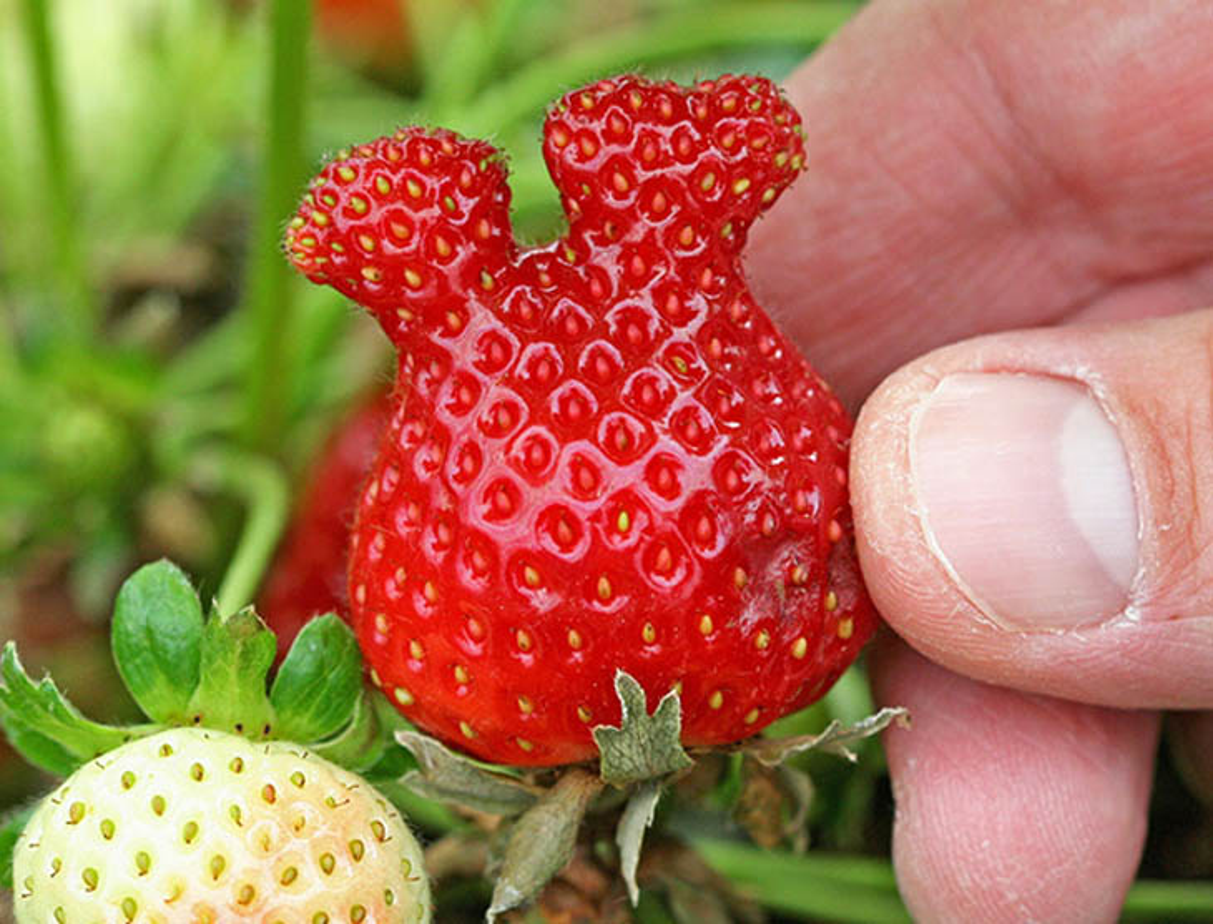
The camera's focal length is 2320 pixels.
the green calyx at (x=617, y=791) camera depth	0.16 m
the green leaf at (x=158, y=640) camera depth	0.16 m
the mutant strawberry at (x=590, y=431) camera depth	0.15 m
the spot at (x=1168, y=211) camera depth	0.19 m
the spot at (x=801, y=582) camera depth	0.16 m
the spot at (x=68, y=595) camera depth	0.23 m
